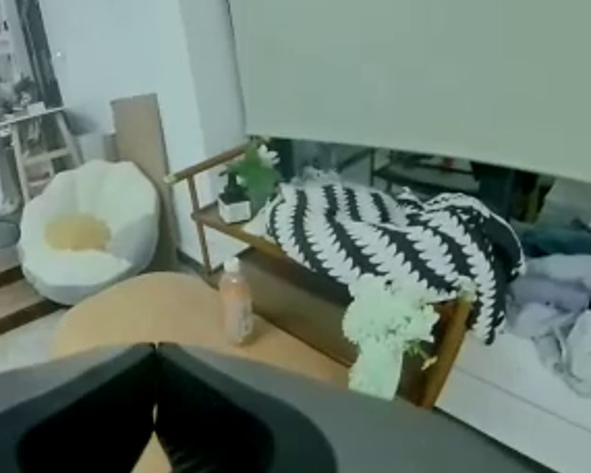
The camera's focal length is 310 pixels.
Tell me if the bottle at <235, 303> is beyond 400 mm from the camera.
Yes
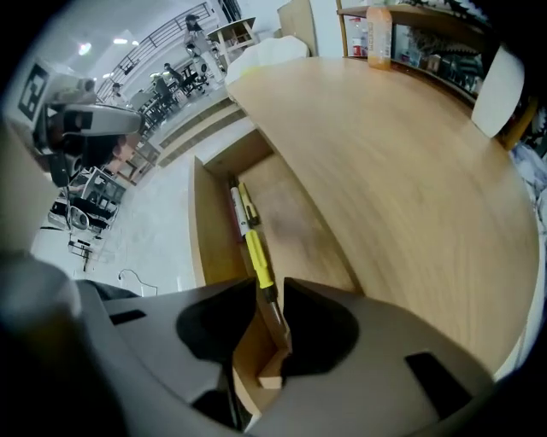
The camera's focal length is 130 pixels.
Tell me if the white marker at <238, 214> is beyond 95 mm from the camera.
Yes
